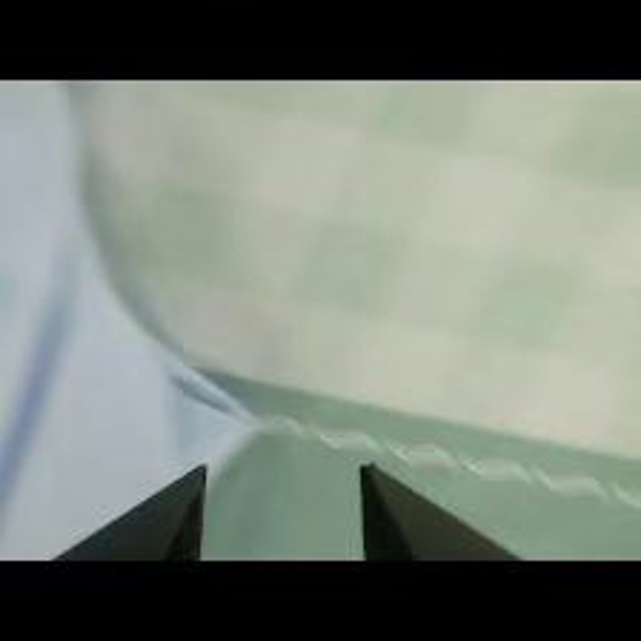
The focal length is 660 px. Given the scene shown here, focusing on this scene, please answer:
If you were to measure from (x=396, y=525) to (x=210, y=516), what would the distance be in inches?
6.72

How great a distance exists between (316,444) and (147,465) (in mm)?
80

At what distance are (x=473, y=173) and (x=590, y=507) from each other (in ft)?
0.533

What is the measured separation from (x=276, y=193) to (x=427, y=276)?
0.076m

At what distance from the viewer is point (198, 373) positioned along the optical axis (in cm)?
30.2

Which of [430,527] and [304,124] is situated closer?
[430,527]

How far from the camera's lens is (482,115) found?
277mm

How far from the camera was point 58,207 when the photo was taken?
0.947 feet

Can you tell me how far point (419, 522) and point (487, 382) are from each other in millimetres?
159

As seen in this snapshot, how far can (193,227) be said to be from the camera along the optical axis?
0.292 meters

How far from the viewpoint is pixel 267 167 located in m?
0.286

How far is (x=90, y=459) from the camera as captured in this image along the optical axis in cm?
31.0

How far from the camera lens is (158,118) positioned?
11.28 inches

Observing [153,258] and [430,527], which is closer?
[430,527]

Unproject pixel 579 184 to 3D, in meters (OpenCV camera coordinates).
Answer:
(0.127, -0.073, 0.278)

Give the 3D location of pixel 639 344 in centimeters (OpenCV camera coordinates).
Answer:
(15.8, -0.5, 28.9)

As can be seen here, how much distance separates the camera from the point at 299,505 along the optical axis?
0.310m

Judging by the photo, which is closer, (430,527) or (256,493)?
(430,527)

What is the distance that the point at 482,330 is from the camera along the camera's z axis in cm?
29.1

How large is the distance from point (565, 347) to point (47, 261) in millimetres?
233

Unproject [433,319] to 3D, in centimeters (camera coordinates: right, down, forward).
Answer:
(6.9, -1.7, 29.2)
